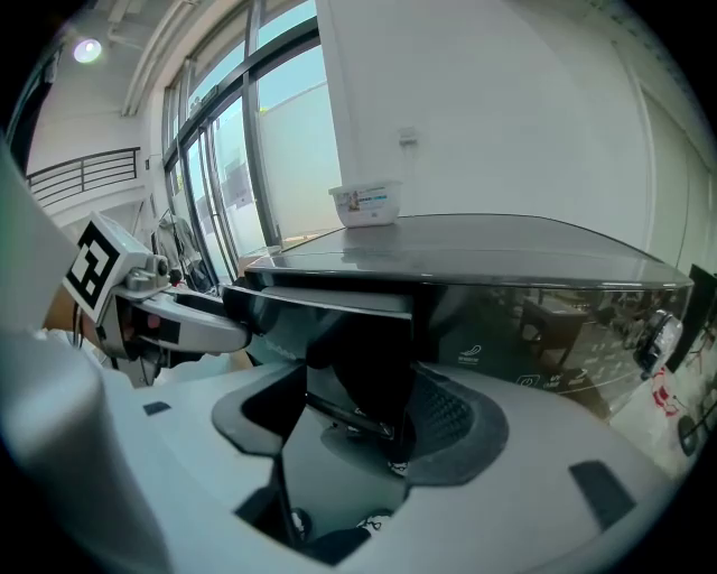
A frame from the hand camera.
> Find the distance between the surface at [458, 160] and the camera. I need it in centimetres. Digits only.
61.3
> Now find how far the surface at [482, 211] is from the surface at [247, 378]. I need it in centimetres. Digits only.
96.8
> How far is the surface at [323, 329] from where the picture was taken (centimetres)? Digits only.
9.3
